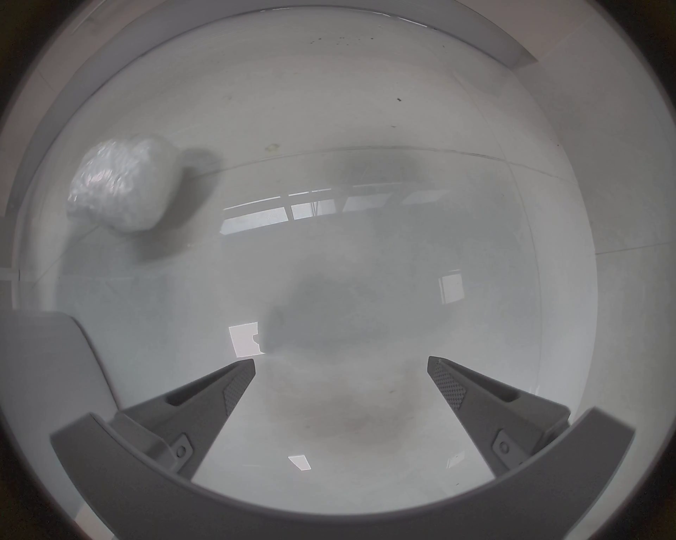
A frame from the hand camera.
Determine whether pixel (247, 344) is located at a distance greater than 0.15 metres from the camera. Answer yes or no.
no
